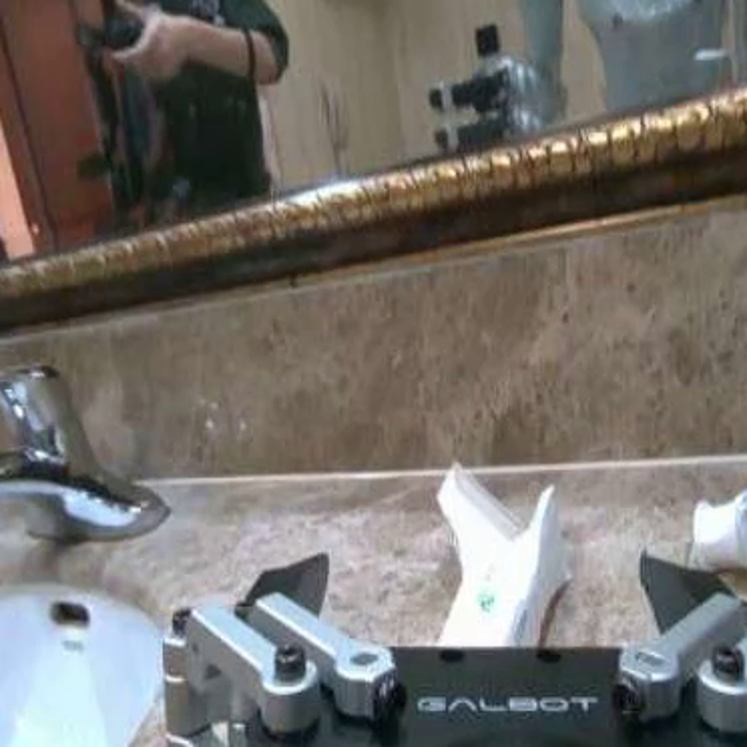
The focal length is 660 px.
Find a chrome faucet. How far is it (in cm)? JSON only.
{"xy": [23, 472], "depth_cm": 50.9}
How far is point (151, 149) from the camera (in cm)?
148.8
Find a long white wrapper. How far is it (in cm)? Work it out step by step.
Location: (501, 563)
Edge pixels: (457, 555), (566, 554)
Size in pixels = √((566 - 457)² + (555 - 554)²) = 109 px
Physical size ≈ 5.9 cm
Depth = focal length · physical size / size in pixels = 660 · 5.9 / 109 = 35.7 cm
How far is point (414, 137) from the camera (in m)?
2.783
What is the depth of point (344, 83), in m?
2.504
